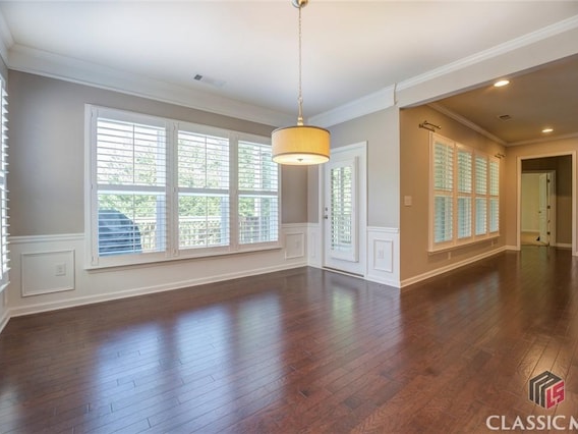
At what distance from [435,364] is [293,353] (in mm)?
1054

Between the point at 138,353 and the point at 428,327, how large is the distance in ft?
8.53

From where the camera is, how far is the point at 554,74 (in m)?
3.62

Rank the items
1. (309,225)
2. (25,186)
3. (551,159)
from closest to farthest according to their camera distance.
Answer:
(25,186) → (309,225) → (551,159)

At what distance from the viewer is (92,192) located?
341cm

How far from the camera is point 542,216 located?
8.30 meters

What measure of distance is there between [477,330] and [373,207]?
2.19m

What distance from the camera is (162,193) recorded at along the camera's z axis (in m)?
3.88

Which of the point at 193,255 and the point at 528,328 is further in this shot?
the point at 193,255

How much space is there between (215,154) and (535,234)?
37.7 feet

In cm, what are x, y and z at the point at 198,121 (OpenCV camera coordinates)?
(-133, -140, 424)

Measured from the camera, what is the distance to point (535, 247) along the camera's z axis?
7848mm

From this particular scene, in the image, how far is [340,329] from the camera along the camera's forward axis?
2750 millimetres

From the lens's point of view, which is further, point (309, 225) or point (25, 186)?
point (309, 225)

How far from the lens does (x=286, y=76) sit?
3.70m

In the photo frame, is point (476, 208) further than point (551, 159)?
No

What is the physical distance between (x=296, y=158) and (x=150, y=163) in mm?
2218

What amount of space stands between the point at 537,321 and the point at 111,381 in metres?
3.78

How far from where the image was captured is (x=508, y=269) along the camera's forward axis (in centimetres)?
519

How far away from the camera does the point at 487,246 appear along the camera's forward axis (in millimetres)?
6580

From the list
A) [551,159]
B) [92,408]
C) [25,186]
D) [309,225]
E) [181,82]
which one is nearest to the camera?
[92,408]

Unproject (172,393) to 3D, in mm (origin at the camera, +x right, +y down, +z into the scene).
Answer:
(-737, 1113, 1815)

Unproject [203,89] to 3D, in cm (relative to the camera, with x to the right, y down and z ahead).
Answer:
(-122, -181, 407)
